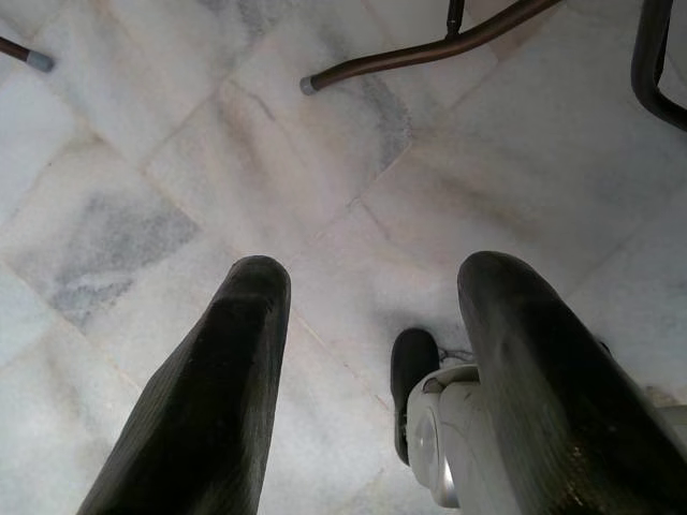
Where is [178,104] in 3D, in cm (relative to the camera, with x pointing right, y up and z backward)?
(-25.3, 23.1, -65.1)

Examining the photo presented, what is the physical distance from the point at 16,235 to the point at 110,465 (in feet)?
2.452

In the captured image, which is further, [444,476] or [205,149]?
[205,149]

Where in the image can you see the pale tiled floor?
(161, 161)

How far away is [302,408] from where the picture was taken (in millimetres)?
630

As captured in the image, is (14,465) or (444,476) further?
(14,465)

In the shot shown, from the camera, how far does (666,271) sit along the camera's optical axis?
0.619 metres

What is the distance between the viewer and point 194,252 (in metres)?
0.644

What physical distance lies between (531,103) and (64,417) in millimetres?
831

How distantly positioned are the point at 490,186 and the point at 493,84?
151 mm

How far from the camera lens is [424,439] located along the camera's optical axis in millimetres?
351

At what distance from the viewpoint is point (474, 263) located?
10.4cm

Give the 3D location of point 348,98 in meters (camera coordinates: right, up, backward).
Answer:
(0.002, 0.237, -0.643)

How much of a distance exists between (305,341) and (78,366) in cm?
34.1

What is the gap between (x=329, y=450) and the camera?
62.7 centimetres

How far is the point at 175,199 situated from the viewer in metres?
0.647

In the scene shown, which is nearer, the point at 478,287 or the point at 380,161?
the point at 478,287

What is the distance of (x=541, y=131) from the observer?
24.85 inches
